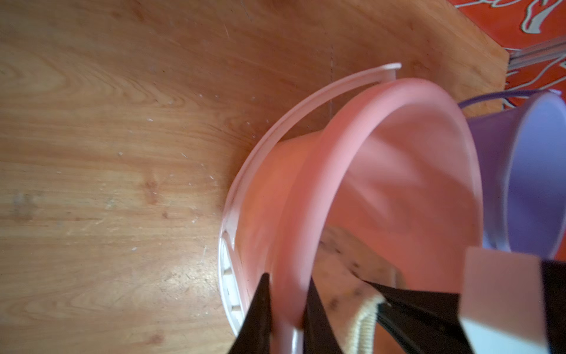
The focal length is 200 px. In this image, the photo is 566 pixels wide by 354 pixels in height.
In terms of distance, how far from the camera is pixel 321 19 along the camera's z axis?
0.299 meters

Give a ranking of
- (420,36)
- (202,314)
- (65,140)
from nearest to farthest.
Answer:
(65,140) < (202,314) < (420,36)

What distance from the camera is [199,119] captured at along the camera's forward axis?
0.792 ft

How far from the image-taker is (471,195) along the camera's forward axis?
6.48 inches

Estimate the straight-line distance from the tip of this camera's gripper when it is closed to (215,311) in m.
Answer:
0.232

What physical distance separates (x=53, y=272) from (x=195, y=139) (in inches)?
7.25

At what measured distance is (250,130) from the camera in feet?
0.877

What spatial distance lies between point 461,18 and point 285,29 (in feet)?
1.465

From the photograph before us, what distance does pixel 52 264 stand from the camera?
0.197m

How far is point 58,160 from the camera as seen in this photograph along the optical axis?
7.61 inches

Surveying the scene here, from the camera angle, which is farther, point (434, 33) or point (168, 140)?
point (434, 33)

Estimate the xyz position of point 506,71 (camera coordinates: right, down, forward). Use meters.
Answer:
(0.610, -0.259, 0.546)

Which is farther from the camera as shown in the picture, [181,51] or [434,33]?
[434,33]

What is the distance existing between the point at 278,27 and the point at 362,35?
0.509ft

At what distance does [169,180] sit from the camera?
233 millimetres

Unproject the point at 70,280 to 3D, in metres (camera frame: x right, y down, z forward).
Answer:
(-0.222, 0.105, 0.204)

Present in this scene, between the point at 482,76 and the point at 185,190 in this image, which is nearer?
the point at 185,190

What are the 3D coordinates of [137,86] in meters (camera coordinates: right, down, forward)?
(-0.161, -0.086, 0.214)

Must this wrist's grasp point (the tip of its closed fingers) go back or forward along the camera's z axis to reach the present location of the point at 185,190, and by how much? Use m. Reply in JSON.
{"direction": "forward", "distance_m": 0.145}

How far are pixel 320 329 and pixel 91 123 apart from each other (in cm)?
26.8

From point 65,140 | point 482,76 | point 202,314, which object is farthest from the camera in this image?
point 482,76

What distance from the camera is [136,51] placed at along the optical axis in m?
0.212

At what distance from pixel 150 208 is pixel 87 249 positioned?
0.067 m

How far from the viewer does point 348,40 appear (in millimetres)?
321

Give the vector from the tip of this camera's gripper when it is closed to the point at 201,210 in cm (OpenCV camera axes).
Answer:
(-10.7, -0.4, 15.4)

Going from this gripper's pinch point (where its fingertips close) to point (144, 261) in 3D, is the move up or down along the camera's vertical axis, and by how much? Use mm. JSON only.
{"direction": "down", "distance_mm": 47}
